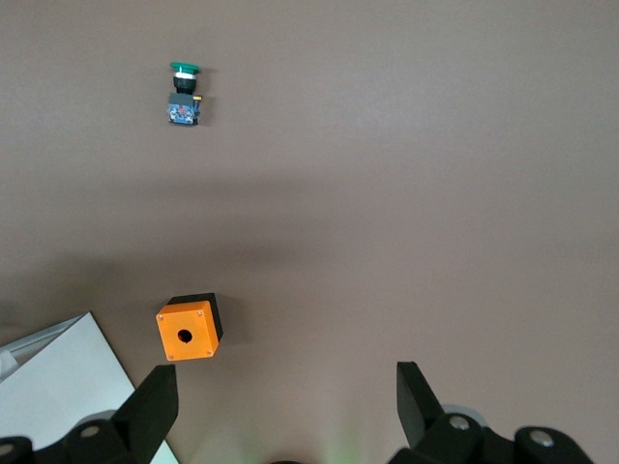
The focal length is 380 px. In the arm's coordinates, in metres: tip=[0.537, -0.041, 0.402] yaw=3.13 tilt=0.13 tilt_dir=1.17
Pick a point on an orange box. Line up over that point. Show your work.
Orange box: at (188, 321)
Spot straight below the gripper: (315, 208)
Gap right in the picture ≈ -0.188 m
Gap up in the picture ≈ -0.157 m
Picture right, in the arm's axes = (cos(yaw), sin(yaw)) = (cos(3.13), sin(3.13)) = (-1.000, 0.012)
Picture up, in the arm's axes = (-sin(yaw), cos(yaw)) = (-0.012, -1.000)
Move = gap right × picture right + gap up × picture up = -0.188 × (-1.000, 0.012) + (-0.157) × (-0.012, -1.000) = (0.190, 0.155) m
Goal = tip + move = (0.537, -0.041) + (0.190, 0.155) = (0.727, 0.114) m
Length of the move = √(0.190² + 0.155²) = 0.245 m
Lined up to begin with (within 0.02 m)? 0.245 ≥ 0.02, so no
